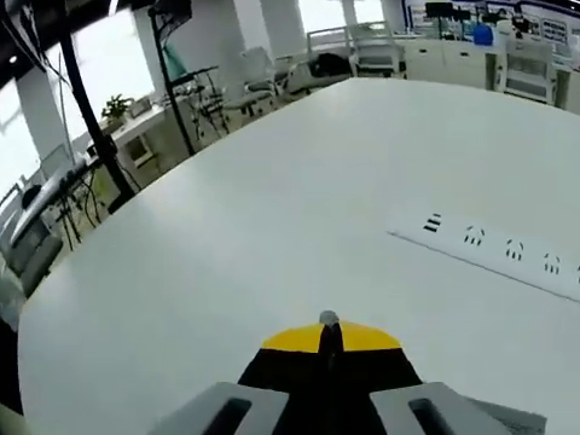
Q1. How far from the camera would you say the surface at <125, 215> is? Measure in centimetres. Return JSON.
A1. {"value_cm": 40.6}

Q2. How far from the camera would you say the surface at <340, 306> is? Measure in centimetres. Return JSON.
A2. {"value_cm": 18.0}

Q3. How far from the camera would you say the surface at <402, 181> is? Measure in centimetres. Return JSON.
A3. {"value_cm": 27.2}

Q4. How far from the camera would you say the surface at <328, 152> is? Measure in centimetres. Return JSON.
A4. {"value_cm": 36.9}

